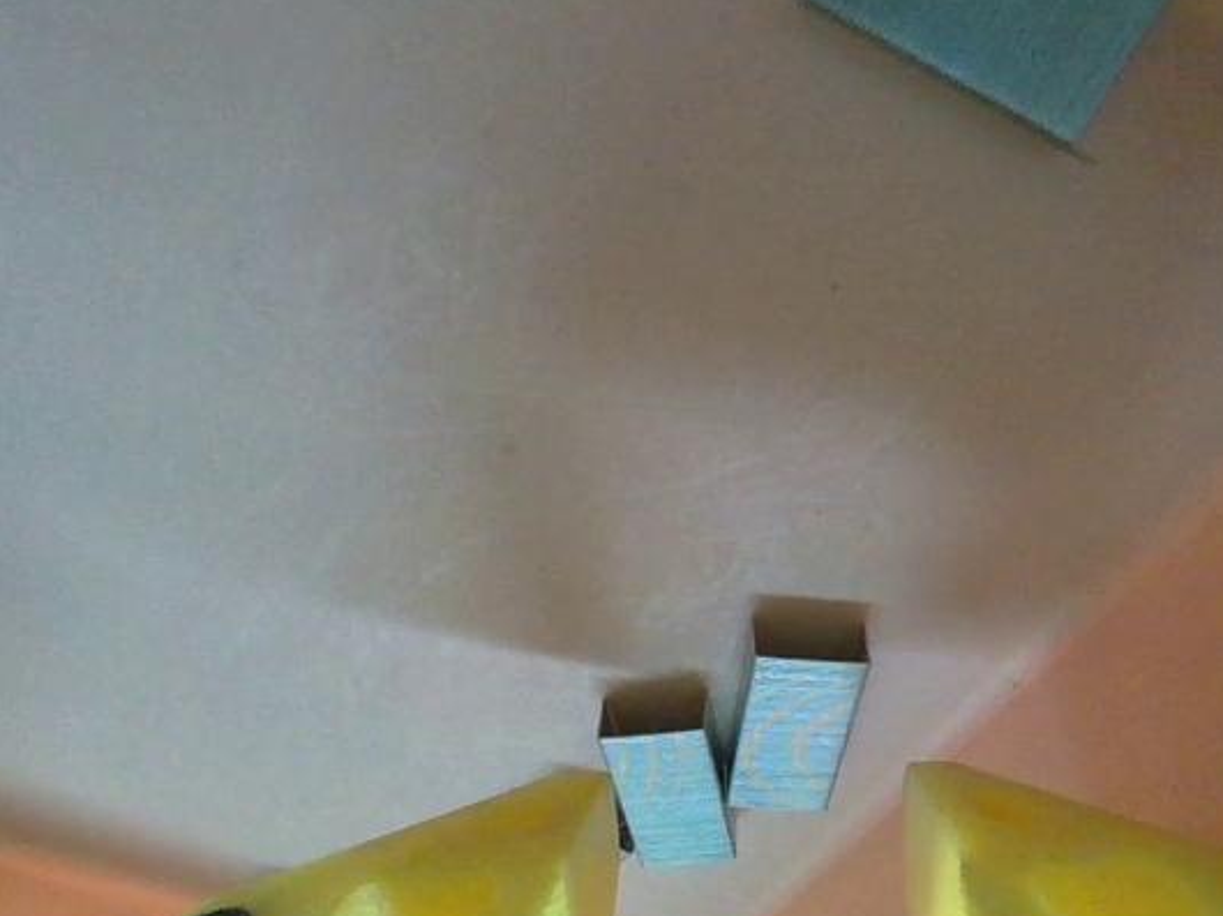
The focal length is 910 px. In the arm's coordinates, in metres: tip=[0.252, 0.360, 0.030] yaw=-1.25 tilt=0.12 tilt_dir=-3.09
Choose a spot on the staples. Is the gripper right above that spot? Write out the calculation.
Staples: at (804, 730)
Where the gripper would land: (756, 748)
Error right in the image ≈ 0.005 m
Error up in the image ≈ 0.003 m
Image right, in the arm's axes = (cos(yaw), sin(yaw)) = (cos(-1.25), sin(-1.25)) = (0.315, -0.949)
Image up, in the arm's axes = (-sin(yaw), cos(yaw)) = (0.949, 0.315)
Move = error right × image right + error up × image up = 0.005 × (0.315, -0.949) + 0.003 × (0.949, 0.315) = (0.004, -0.004) m
New position = tip + move = (0.252, 0.360) + (0.004, -0.004) = (0.256, 0.356) m
Length of the move = √(0.004² + (-0.004)²) = 0.006 m
Lined up (within 0.02 m)? 0.006 < 0.02, so yes
